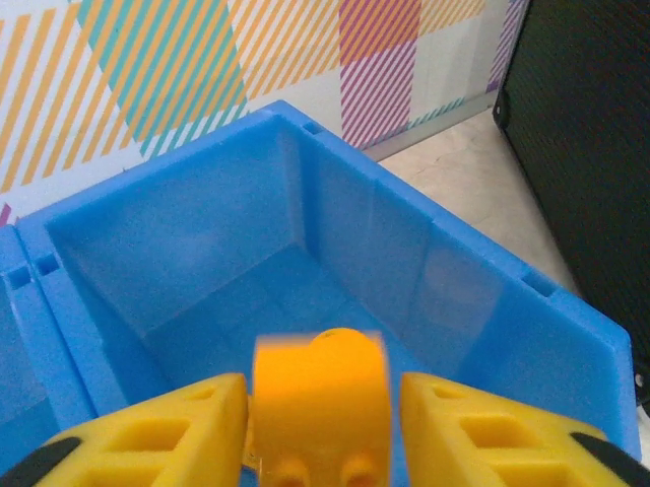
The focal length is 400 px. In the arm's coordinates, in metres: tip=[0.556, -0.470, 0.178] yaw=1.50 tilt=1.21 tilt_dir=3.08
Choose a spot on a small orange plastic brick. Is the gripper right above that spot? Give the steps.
Small orange plastic brick: pixel (320, 400)
Spot straight below the gripper: (322, 395)
Gap right in the image ≈ 0.000 m
Gap up in the image ≈ -0.004 m
Image right, in the arm's axes = (cos(yaw), sin(yaw)) = (cos(1.50), sin(1.50)) = (0.071, 0.997)
Image up, in the arm's axes = (-sin(yaw), cos(yaw)) = (-0.997, 0.071)
Move = gap right * image right + gap up * image up = 0.000 * (0.071, 0.997) + (-0.004) * (-0.997, 0.071) = (0.004, 0.000) m
Target = tip + move = (0.556, -0.470) + (0.004, 0.000) = (0.560, -0.470) m
Length of the move = sqrt(0.004^2 + 0.000^2) = 0.004 m
Lined up (within 0.02 m)? 0.004 < 0.02, so yes
